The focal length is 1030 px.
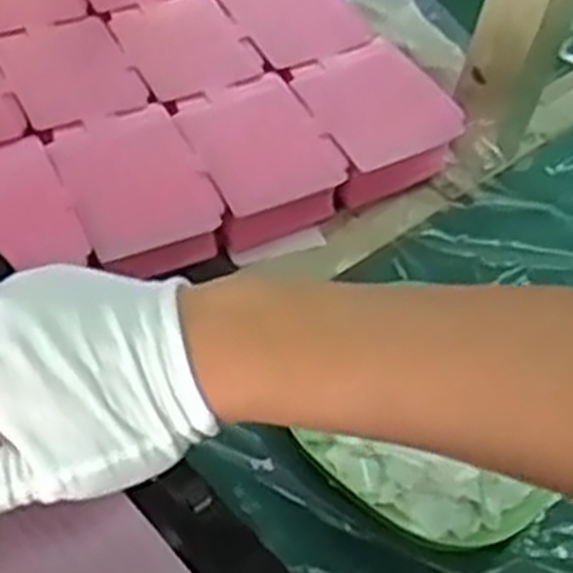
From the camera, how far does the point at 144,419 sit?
376 mm

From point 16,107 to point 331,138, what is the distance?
0.634 feet

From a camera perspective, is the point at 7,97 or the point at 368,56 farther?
the point at 368,56

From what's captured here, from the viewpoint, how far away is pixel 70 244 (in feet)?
1.817

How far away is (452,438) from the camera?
376 millimetres

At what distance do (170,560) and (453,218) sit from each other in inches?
13.94

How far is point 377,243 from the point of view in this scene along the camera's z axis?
651mm

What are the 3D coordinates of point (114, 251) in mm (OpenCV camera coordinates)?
(-95, -19, 563)

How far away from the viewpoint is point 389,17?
0.796m

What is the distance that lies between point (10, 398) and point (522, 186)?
42.4cm

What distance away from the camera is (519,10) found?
62.0 cm

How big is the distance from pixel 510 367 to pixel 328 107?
322 mm

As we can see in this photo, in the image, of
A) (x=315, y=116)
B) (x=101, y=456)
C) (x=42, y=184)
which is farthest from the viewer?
(x=315, y=116)

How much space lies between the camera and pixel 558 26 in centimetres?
62.9

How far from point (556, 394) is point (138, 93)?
0.369 meters

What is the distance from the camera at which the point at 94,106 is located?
62.3 centimetres

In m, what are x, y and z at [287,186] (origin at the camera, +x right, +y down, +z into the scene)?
(0.000, -0.059, 0.607)

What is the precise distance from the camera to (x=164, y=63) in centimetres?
66.2

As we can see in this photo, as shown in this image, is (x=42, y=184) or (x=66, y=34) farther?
(x=66, y=34)

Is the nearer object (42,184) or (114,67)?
(42,184)

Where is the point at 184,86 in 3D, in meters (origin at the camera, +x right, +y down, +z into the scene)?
(-0.065, -0.127, 0.646)

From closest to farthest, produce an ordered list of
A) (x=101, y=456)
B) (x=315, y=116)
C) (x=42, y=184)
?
(x=101, y=456), (x=42, y=184), (x=315, y=116)

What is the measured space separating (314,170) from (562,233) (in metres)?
0.169
